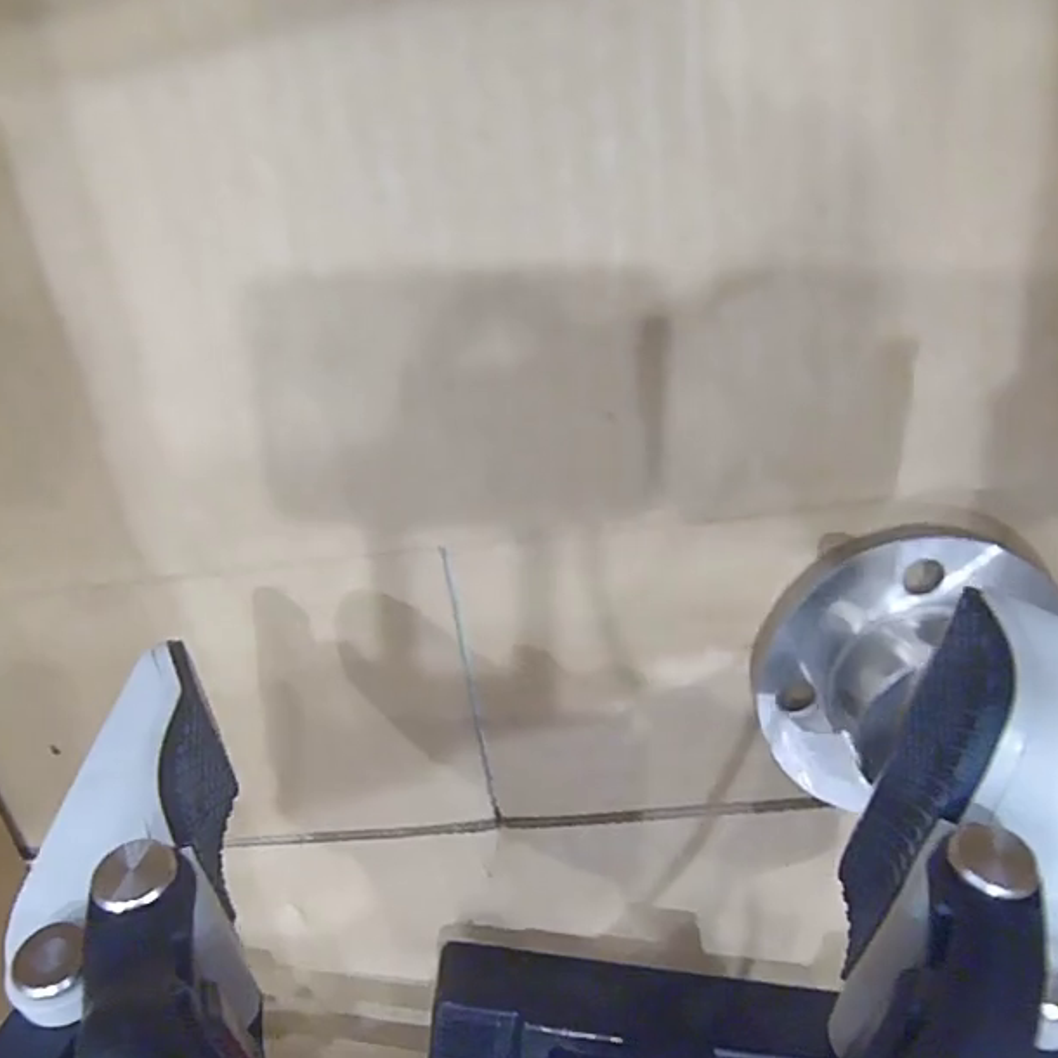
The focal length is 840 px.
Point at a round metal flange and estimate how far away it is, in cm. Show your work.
Pixel: (840, 651)
Opposite edges: (769, 747), (998, 543)
Apparent size = √((998 - 769)² + (747 - 543)²) = 307 px
True size ≈ 5.6 cm
Distance = focal length · true size / apparent size = 840 · 5.6 / 307 = 15.3 cm
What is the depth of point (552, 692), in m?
0.16
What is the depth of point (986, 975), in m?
0.07
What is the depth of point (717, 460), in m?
0.14
